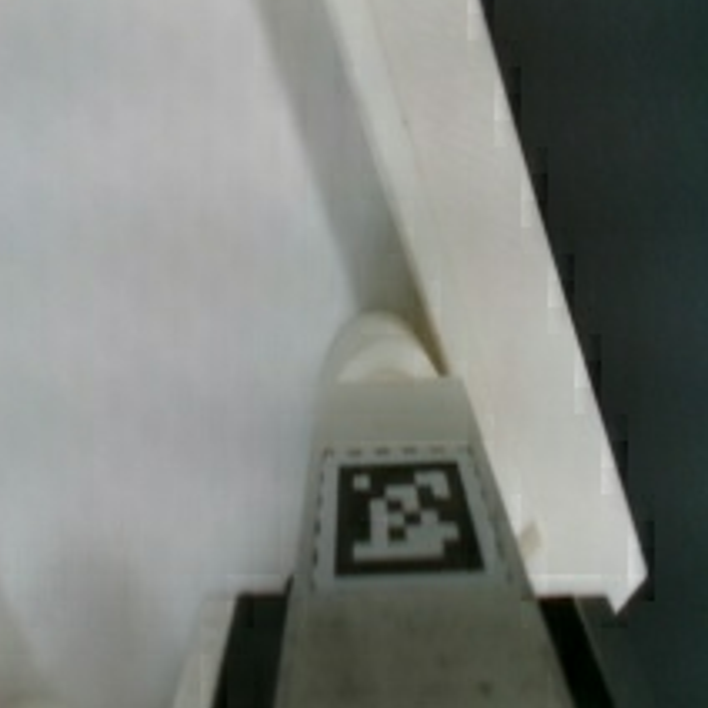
Input: distance camera the leg at column 489, row 278
Report lengths in millimeters.
Output: 119 mm
Input: distance camera the spot at column 8, row 532
Report lengths in millimeters.
Output: 148 mm
Input: distance camera the spot at column 649, row 622
Report lengths in millimeters.
Output: 160 mm
